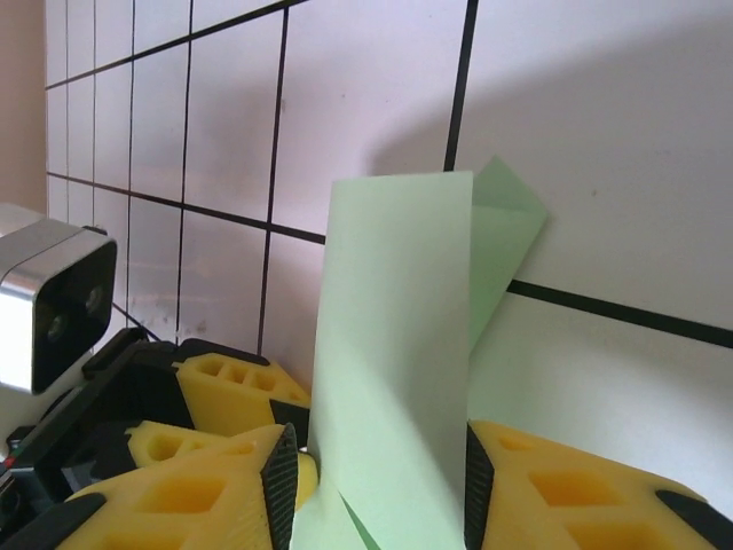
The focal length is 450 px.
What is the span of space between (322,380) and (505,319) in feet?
0.206

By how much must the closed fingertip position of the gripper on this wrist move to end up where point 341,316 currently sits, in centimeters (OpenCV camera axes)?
(-0.9, -2.4, 4.0)

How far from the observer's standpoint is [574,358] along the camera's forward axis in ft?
0.393

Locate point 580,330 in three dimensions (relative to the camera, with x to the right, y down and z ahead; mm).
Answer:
(56, 13, 118)

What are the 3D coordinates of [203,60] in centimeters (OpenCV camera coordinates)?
(-9.3, -12.6, 25.8)

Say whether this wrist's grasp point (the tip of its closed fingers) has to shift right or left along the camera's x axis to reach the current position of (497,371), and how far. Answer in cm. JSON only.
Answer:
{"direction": "right", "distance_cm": 3.8}

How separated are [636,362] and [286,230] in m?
0.148

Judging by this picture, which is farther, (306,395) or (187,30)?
(187,30)

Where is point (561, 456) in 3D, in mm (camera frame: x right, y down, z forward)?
(32, 29, 73)

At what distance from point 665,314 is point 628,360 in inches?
0.56

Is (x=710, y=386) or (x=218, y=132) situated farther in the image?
(x=218, y=132)

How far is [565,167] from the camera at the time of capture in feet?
0.390

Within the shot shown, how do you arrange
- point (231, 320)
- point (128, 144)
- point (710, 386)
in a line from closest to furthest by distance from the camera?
point (710, 386)
point (231, 320)
point (128, 144)

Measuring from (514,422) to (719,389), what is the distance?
5.2 cm

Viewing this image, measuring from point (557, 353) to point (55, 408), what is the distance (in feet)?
0.571

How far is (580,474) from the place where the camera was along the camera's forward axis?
2.73 inches

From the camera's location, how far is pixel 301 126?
0.196 metres

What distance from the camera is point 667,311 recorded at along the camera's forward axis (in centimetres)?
10.4

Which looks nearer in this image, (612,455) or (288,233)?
(612,455)

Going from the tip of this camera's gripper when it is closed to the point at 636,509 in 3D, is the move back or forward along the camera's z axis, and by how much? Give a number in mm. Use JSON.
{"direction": "back", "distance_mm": 35}

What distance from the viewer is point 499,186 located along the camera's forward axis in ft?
0.431

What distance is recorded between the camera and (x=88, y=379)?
183 millimetres

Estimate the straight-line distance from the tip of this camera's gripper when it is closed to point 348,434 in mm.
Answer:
47

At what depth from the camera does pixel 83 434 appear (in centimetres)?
15.3

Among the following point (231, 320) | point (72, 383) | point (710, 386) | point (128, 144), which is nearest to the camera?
point (710, 386)

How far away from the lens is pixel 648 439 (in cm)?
10.8

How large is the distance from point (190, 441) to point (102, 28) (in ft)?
1.283
